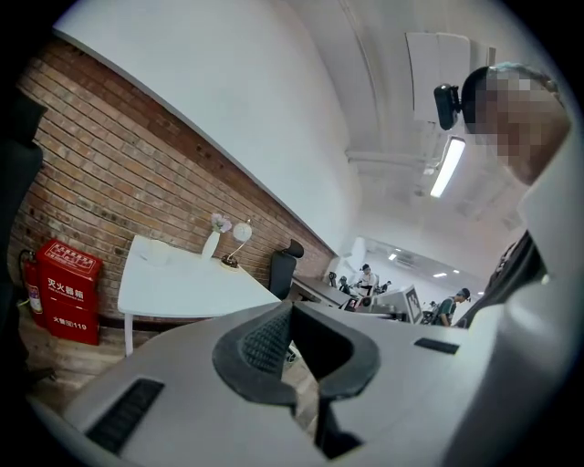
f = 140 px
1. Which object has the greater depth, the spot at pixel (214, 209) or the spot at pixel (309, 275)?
the spot at pixel (309, 275)
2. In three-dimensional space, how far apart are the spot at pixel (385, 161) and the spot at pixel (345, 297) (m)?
2.23 meters
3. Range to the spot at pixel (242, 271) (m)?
1.07 meters
